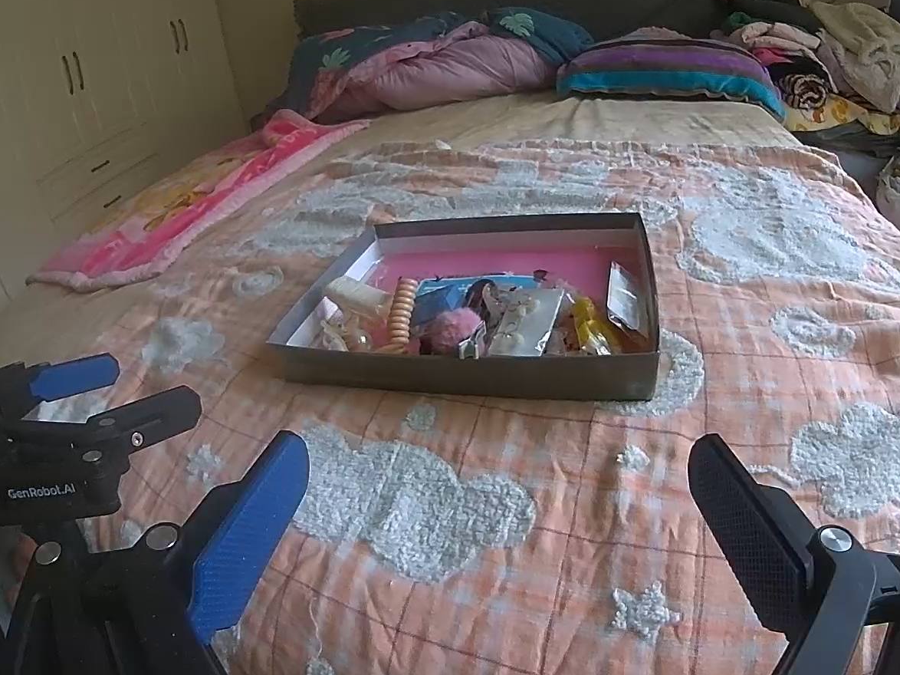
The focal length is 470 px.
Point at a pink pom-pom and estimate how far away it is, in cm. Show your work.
Pixel: (448, 328)
Endpoints: (432, 351), (468, 308)
Span in pixels = sqrt((468 - 432)**2 + (351 - 308)**2) = 56 px
Actual span ~ 3.9 cm
Distance from the camera = focal length * actual span / span in pixels = 470 * 3.9 / 56 = 32.7 cm
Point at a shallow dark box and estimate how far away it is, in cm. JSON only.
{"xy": [546, 377], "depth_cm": 30.5}
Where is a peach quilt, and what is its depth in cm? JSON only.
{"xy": [495, 591], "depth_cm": 21.3}
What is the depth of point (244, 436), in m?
0.318
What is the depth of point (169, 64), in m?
1.961
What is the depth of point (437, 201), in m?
0.631
